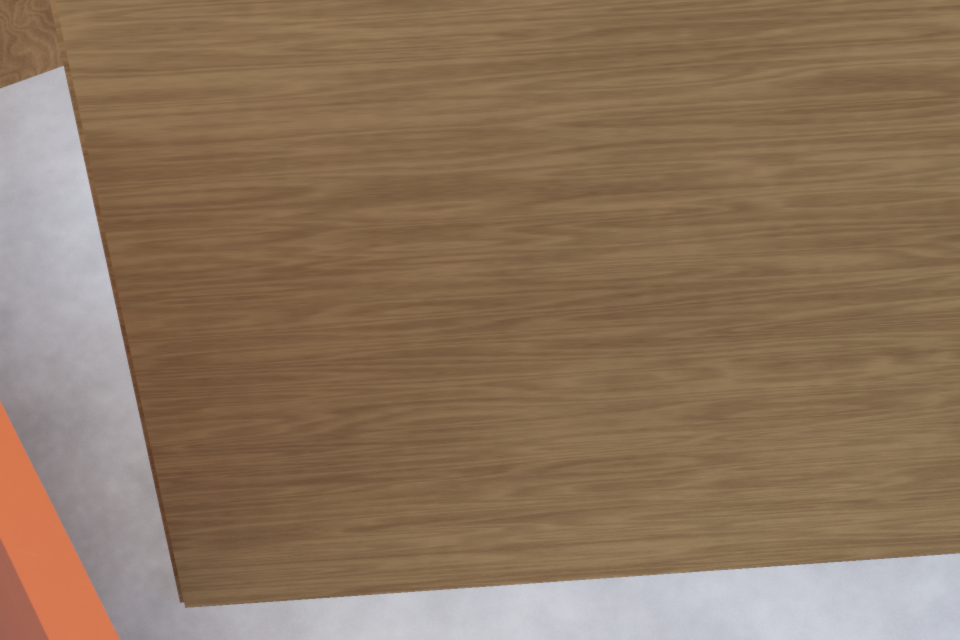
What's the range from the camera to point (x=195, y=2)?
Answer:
79.5 cm
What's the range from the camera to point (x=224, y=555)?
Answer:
110.0 cm
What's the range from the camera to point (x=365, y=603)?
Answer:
114.0 cm
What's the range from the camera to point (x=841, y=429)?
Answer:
105.6 cm
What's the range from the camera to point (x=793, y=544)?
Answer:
113.9 cm
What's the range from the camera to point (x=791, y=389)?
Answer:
102.5 cm
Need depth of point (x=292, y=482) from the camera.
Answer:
105.2 cm
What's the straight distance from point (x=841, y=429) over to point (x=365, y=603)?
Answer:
28.1 cm
